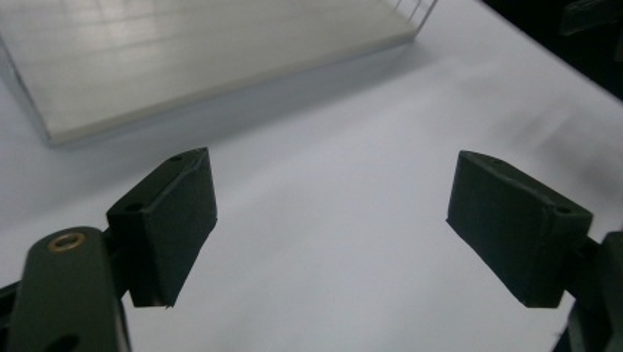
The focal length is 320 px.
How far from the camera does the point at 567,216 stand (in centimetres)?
7.1

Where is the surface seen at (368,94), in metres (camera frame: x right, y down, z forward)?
(0.057, -0.083, 0.323)

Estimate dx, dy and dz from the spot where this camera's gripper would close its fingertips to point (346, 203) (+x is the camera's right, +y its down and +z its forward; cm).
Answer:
(1.6, 1.8, 13.1)

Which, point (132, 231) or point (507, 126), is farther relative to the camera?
point (507, 126)

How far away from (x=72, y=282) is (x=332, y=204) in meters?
0.191

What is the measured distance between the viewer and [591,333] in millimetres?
63

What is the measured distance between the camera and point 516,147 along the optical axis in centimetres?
34.1

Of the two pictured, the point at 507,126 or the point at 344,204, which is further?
the point at 507,126

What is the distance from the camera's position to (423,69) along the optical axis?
14.83 inches

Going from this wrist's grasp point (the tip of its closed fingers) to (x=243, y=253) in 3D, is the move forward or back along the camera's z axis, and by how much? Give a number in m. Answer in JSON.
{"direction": "forward", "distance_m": 0.089}

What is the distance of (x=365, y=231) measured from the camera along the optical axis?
9.18 inches

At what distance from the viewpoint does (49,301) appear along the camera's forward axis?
52mm

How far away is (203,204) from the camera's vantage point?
9.7cm

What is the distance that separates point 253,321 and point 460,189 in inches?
5.37

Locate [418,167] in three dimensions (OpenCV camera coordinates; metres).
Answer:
(0.095, -0.007, 0.284)

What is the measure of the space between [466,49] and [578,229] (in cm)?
43.6

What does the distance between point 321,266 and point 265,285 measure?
0.039 meters

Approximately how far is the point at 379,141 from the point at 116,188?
20.9cm

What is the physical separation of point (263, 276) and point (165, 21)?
0.779ft

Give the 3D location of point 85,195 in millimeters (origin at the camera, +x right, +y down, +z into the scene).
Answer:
(-138, 12, 193)

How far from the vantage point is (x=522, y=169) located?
0.323 meters

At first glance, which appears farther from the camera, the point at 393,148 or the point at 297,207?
the point at 393,148

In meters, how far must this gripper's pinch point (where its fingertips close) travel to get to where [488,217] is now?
0.047

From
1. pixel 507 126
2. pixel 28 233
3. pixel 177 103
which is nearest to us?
pixel 28 233

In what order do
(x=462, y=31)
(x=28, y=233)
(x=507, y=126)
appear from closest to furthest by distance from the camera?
(x=28, y=233) < (x=507, y=126) < (x=462, y=31)

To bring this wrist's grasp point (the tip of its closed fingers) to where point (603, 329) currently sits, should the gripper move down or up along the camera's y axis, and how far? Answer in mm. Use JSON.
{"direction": "down", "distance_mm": 28}

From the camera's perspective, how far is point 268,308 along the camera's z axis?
185 millimetres
